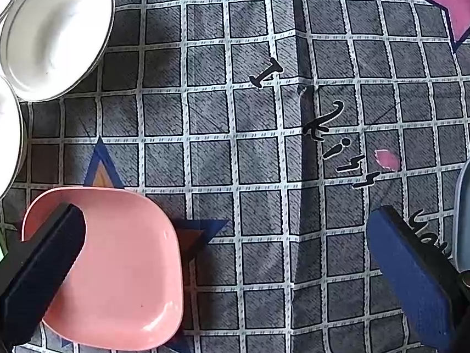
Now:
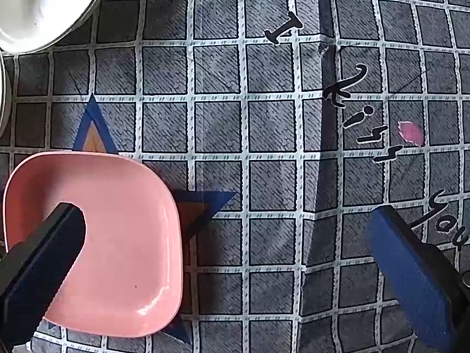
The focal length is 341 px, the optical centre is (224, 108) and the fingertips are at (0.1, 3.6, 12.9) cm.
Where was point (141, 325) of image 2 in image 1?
[147, 339]
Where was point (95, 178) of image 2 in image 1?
[103, 209]
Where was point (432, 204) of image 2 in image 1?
[412, 223]
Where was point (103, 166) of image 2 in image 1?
[110, 198]
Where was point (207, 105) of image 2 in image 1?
[201, 144]
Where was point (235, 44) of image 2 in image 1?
[223, 90]
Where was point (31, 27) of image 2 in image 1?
[43, 76]
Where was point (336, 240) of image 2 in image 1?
[321, 259]
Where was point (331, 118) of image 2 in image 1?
[311, 151]
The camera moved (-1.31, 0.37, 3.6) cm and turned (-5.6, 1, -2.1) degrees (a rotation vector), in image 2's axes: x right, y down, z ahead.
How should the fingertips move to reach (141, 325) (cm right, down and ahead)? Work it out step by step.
Same point in image 1: (147, 339)
Lens distortion: too large to triangulate
Estimated depth ~ 23.7 cm
Right of the camera ~ -6.9 cm
Down from the camera ~ 18.2 cm
From the fingertips = (right, down, depth) - fingertips = (-6.9, 18.2, 23.7) - (0.1, 3.6, 12.9) = (-7.0, 14.6, 10.8) cm
Between the fingers? no
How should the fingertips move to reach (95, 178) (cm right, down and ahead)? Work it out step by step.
Same point in image 1: (103, 209)
Lens distortion: too large to triangulate
Estimated depth ~ 25.1 cm
Right of the camera ~ -10.1 cm
Down from the camera ~ 5.5 cm
From the fingertips = (right, down, depth) - fingertips = (-10.1, 5.5, 25.1) - (0.1, 3.6, 12.9) = (-10.2, 1.9, 12.2) cm
Between the fingers? no
